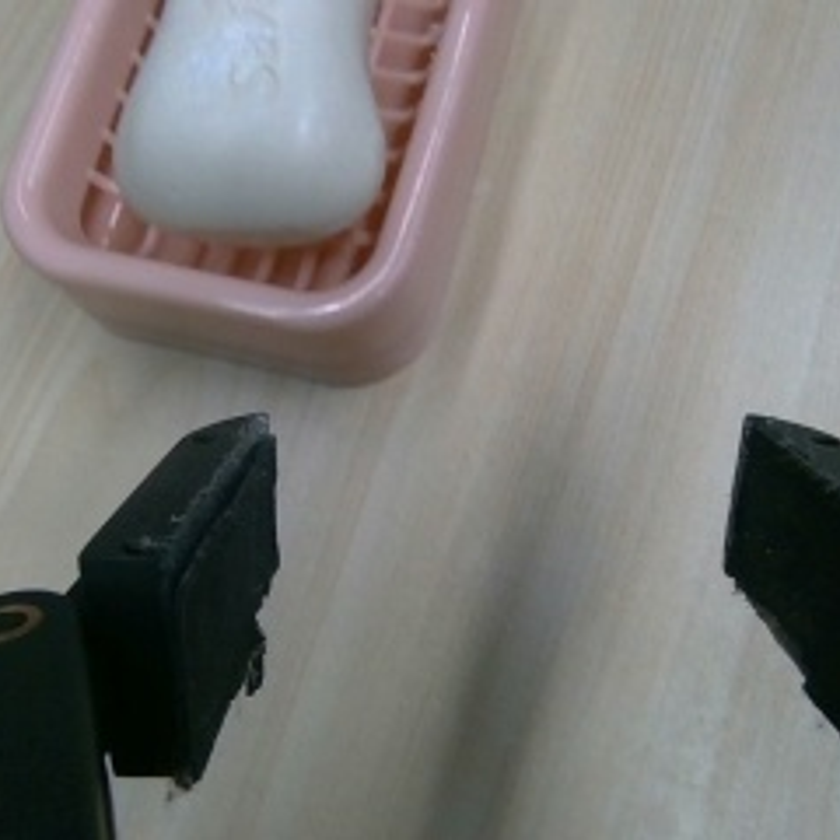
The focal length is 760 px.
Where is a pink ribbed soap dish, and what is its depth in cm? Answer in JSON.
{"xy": [316, 309], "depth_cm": 13.8}
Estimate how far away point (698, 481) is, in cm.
15.8
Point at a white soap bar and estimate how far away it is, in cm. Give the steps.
Position in the image: (250, 155)
Endpoints: (124, 122), (376, 122)
Size in the image = 376 − 124 = 252 px
Physical size ≈ 4.5 cm
Distance = focal length × physical size ÷ size in the image = 760 × 4.5 ÷ 252 = 13.6 cm
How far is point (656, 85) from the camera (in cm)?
18.0
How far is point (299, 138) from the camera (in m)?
0.132
